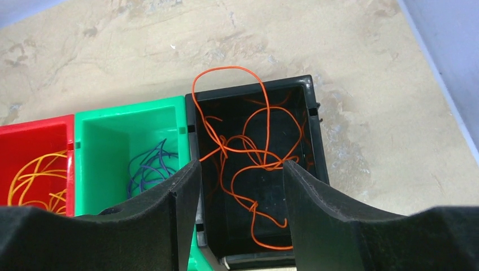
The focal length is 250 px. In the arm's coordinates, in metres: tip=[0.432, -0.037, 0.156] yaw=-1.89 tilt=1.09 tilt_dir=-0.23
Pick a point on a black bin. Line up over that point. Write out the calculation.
Black bin: pixel (226, 244)
Spot straight below the gripper: (262, 174)
Offset right in the picture: about -0.039 m
Offset up in the picture: about -0.077 m
Picture right, in the arm's axes = (cos(yaw), sin(yaw)) = (cos(-1.89), sin(-1.89)) = (-0.314, -0.949)
Picture up, in the arm's axes = (-sin(yaw), cos(yaw)) = (0.949, -0.314)
Move = offset right * picture right + offset up * picture up = -0.039 * (-0.314, -0.949) + (-0.077) * (0.949, -0.314) = (-0.061, 0.061) m
Goal = tip + move = (0.432, -0.037) + (-0.061, 0.061) = (0.371, 0.024) m
Length of the move = sqrt((-0.061)^2 + 0.061^2) = 0.086 m
Lined up already (within 0.02 m)? 0.086 >= 0.02, so no
